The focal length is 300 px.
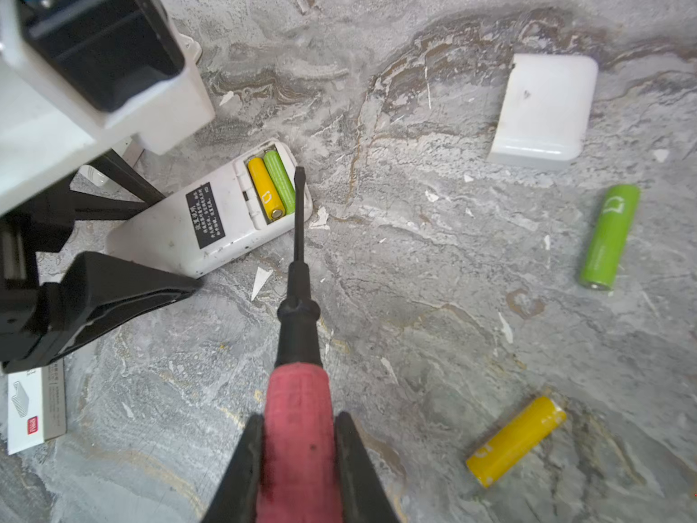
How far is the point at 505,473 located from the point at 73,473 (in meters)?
0.238

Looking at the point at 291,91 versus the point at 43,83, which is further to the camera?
the point at 291,91

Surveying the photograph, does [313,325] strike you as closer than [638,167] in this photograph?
Yes

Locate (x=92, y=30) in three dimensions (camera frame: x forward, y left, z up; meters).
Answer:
(0.063, 0.062, 0.053)

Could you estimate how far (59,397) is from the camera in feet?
0.562

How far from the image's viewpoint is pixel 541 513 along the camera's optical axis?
13.6 centimetres

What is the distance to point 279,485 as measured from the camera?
0.229 feet

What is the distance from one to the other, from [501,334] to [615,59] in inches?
5.49

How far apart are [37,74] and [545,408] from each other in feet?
0.634

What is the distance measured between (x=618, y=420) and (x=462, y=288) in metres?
0.071

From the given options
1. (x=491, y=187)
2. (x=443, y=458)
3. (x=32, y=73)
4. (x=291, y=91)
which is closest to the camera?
(x=32, y=73)

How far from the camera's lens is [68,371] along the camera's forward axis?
17.9 cm

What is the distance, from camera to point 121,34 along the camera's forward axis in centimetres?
6.7

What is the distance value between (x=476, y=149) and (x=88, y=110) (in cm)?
17.1

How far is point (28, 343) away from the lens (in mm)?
94

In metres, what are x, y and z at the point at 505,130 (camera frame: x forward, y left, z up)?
(0.161, -0.073, 0.059)

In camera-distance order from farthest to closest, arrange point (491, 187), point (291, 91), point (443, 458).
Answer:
point (291, 91) → point (491, 187) → point (443, 458)

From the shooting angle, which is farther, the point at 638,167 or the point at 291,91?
the point at 291,91

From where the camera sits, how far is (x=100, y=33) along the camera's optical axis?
0.212 ft

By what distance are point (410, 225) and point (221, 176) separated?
0.112 meters

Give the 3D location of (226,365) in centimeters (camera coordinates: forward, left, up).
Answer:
(16.5, 7.0, -5.6)

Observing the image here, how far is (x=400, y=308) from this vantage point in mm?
160

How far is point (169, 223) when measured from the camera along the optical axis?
16.8 centimetres
